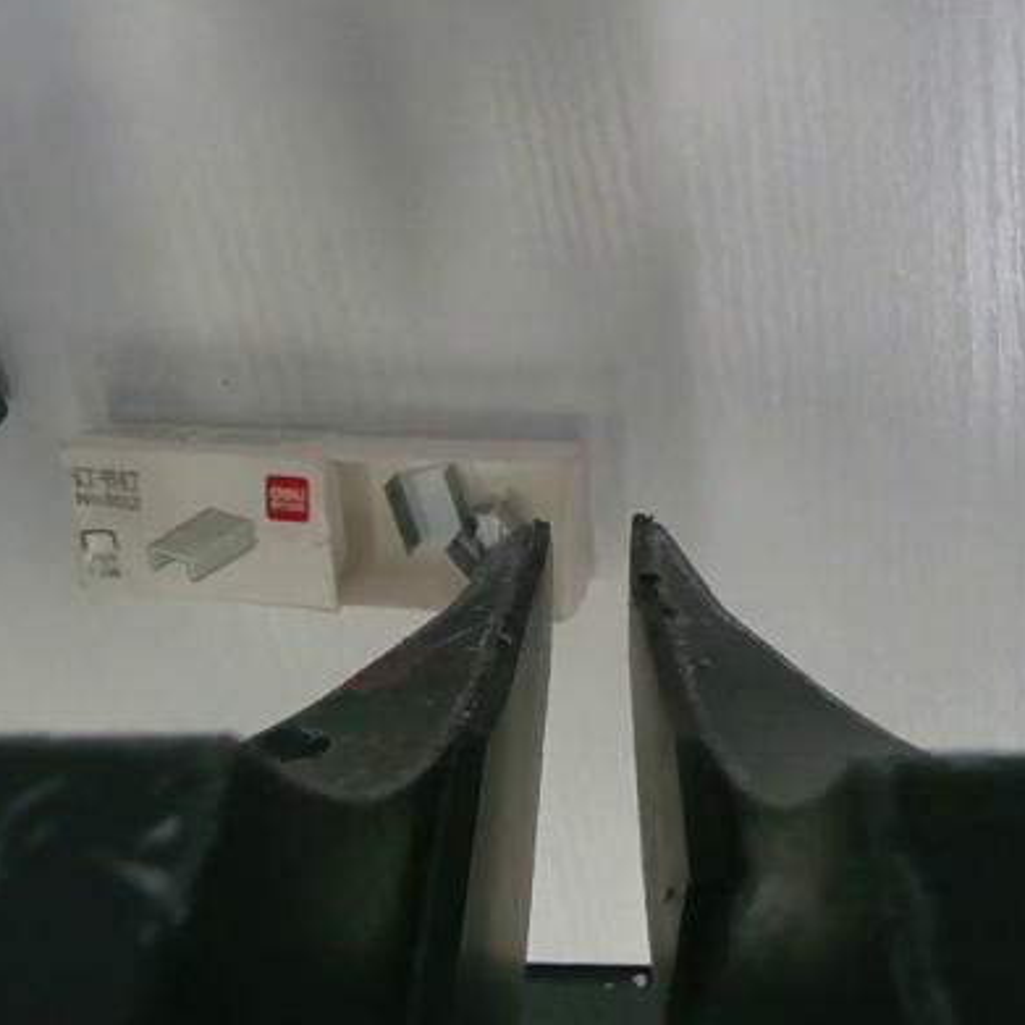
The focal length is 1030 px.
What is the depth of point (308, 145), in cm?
18.1
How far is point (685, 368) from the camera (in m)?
0.183
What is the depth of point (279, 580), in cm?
19.1
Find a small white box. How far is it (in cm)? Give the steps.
Position in the image: (224, 515)
Edge pixels: (200, 597), (210, 429)
Span in the image = sqrt((210 - 200)^2 + (597 - 429)^2) = 168 px
Real span: about 3.2 cm
Depth = focal length * real span / span in the image = 1030 * 3.2 / 168 = 19.6 cm
